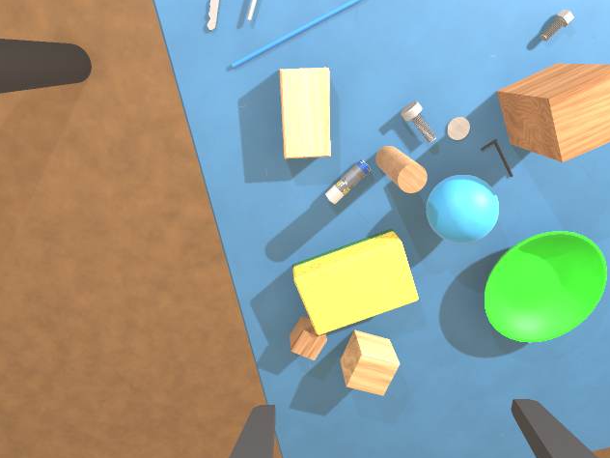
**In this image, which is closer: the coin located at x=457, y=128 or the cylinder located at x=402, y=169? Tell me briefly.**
the cylinder

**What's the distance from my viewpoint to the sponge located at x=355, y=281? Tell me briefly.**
Maybe 0.445 m.

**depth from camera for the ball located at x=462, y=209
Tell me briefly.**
I'd say 0.395 m.

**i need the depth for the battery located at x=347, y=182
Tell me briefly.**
0.428 m or so.

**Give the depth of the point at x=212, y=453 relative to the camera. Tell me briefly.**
Maybe 1.552 m.

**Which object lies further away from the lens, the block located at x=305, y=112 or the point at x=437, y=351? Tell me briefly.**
The point at x=437, y=351, I'd say.

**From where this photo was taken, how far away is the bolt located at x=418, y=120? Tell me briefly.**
Close to 0.413 m.

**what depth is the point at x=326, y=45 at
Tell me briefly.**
0.395 m, roughly.

